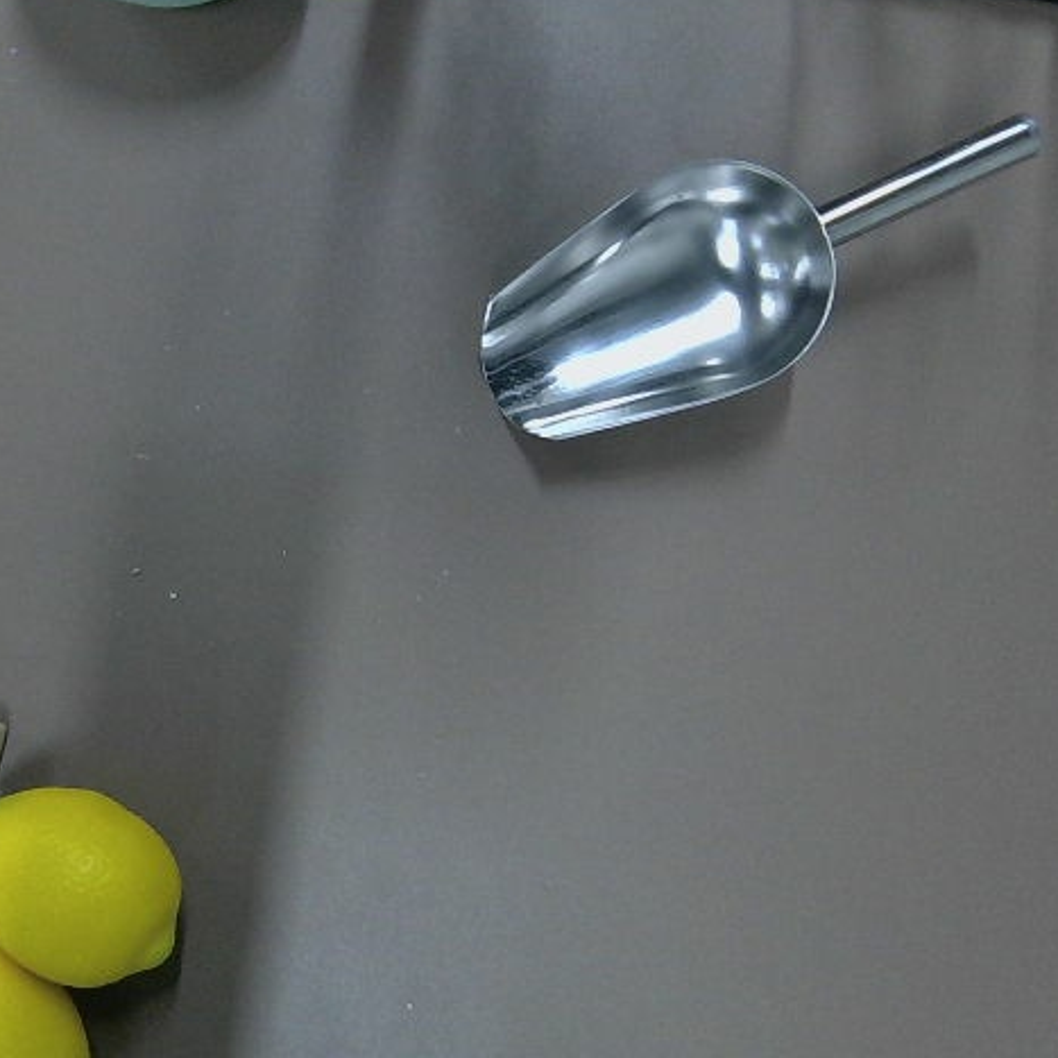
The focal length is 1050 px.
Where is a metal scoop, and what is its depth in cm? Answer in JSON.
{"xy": [689, 293], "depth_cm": 44.2}
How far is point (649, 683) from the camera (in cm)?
45.0
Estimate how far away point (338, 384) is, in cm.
46.3
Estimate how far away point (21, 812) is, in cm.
39.8
